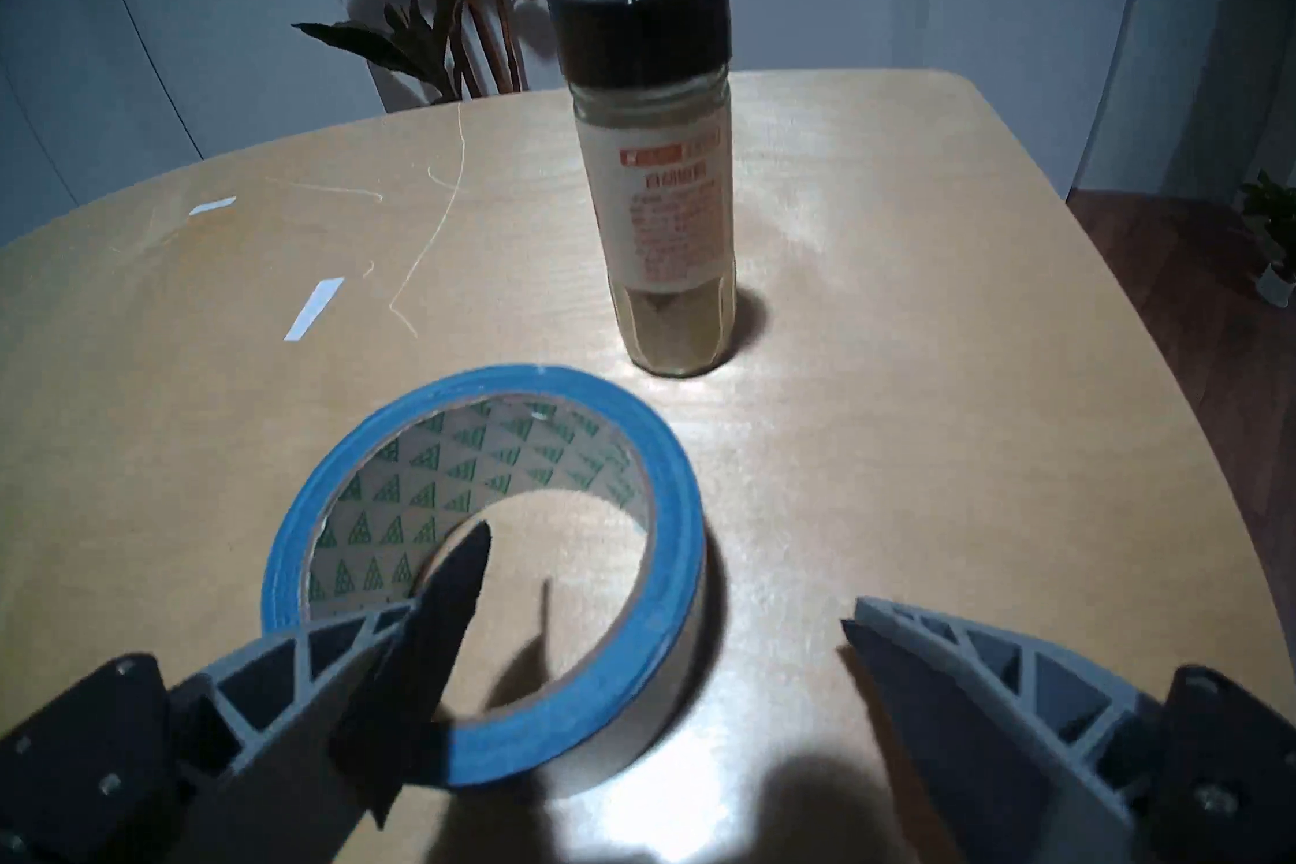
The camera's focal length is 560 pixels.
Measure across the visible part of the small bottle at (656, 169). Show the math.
True span: about 3.8 cm
Edge pixels: (587, 174), (730, 165)
Span in pixels = sqrt((730 - 587)^2 + (174 - 165)^2) = 143 px
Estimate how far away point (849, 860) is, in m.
0.11
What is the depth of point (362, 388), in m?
0.22
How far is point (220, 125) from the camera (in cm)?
144.4
